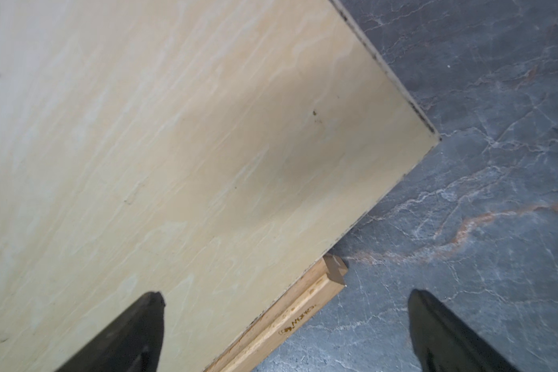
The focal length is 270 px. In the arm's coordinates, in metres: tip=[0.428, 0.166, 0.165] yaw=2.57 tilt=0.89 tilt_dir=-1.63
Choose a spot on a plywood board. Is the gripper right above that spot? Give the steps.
Plywood board: at (163, 124)
Going straight down, the gripper lands at: (384, 265)
Error right in the picture ~ -0.051 m
Error up in the picture ~ 0.066 m
Picture right, in the arm's axes = (cos(yaw), sin(yaw)) = (cos(2.57), sin(2.57)) = (-0.841, 0.541)
Picture up, in the arm's axes = (-sin(yaw), cos(yaw)) = (-0.541, -0.841)
Move = error right * picture right + error up * picture up = -0.051 * (-0.841, 0.541) + 0.066 * (-0.541, -0.841) = (0.007, -0.083) m
Target = tip + move = (0.428, 0.166) + (0.007, -0.083) = (0.435, 0.083) m
Length of the move = sqrt(0.007**2 + (-0.083)**2) = 0.083 m
Lined up (within 0.02 m)? 0.083 >= 0.02, so no
